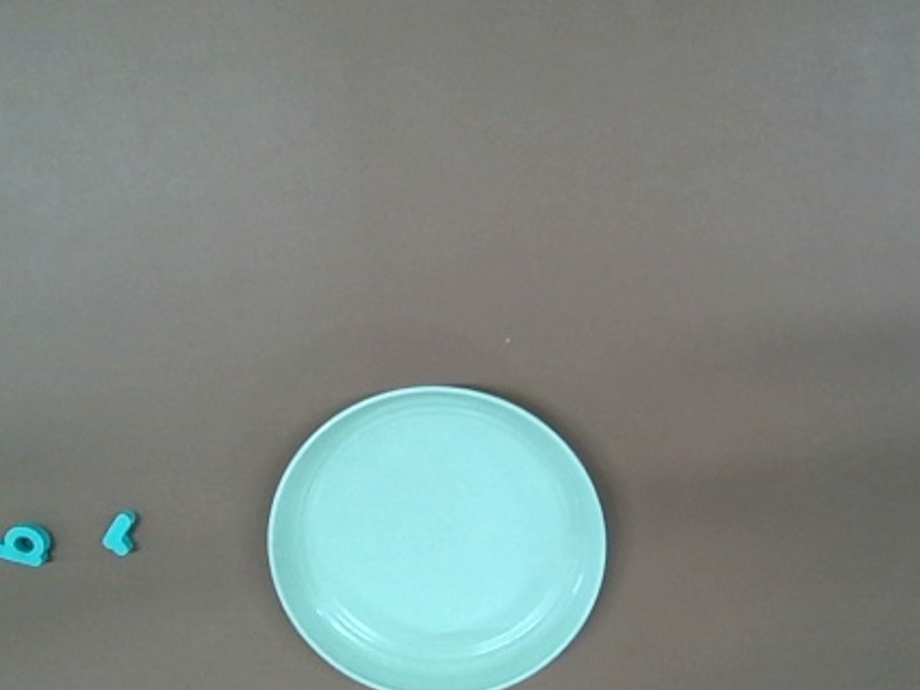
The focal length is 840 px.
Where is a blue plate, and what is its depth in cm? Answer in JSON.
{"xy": [437, 532], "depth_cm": 51.5}
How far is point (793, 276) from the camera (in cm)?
48.3
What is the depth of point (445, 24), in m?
0.450
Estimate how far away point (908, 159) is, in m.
0.468
